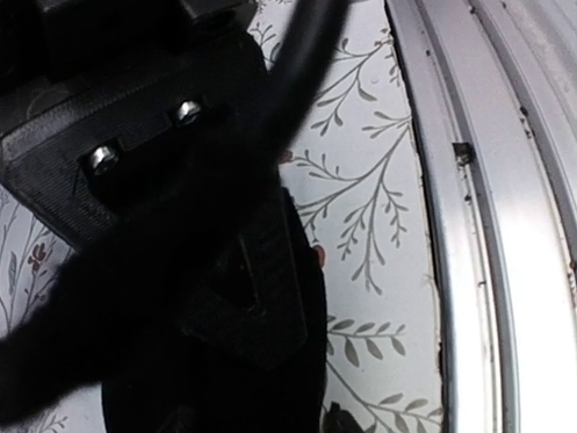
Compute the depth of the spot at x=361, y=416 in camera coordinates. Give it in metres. 0.101 m or so.
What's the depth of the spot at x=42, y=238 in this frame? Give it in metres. It's roughly 0.181 m from the lens.
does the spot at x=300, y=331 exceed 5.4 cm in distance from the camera yes
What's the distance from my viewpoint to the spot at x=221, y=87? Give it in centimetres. The depth is 8.6 cm.
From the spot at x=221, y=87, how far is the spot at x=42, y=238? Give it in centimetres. Best guess: 15.4 cm.
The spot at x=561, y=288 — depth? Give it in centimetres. Close to 9.9 cm.
